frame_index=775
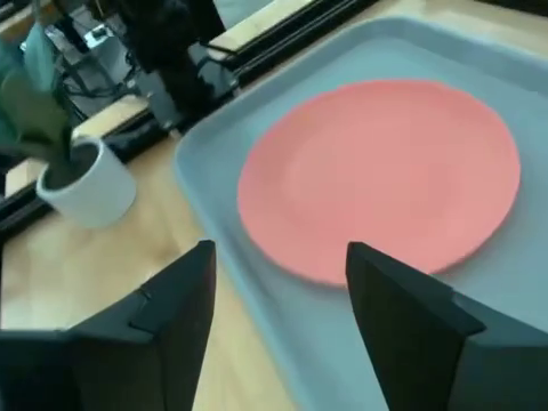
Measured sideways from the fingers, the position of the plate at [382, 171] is 12 cm to the right.
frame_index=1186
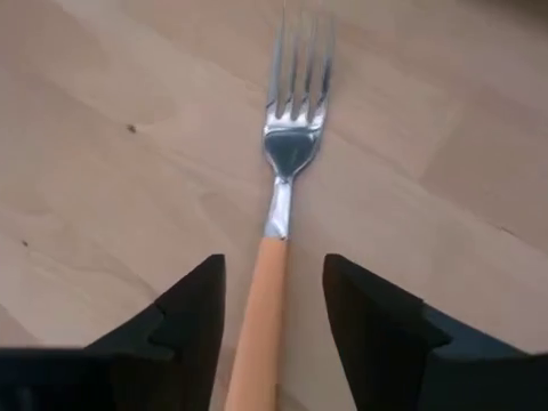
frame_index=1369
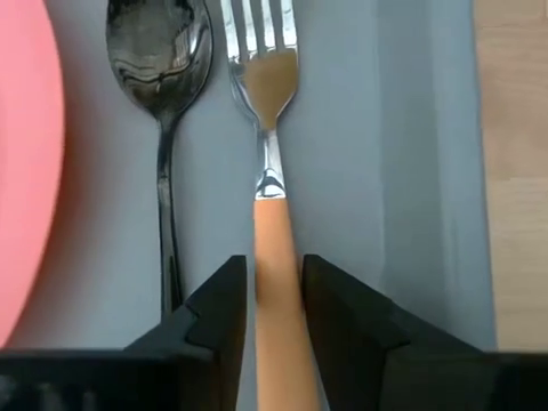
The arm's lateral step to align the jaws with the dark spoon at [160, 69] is 4 cm to the left.
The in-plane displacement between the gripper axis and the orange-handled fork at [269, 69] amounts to 0 cm to the left and 6 cm up.
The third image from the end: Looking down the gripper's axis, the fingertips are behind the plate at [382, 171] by 25 cm.
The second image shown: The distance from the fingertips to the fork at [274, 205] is 4 cm.
